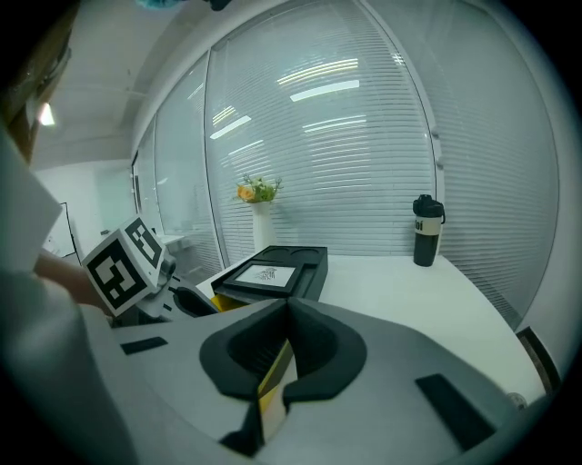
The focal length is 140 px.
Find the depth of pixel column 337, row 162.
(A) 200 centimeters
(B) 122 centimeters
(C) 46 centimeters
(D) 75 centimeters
C
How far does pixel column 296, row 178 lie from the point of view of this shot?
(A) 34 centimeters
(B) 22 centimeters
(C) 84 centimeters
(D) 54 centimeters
D
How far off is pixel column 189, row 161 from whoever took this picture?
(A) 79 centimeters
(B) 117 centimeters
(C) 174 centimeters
A
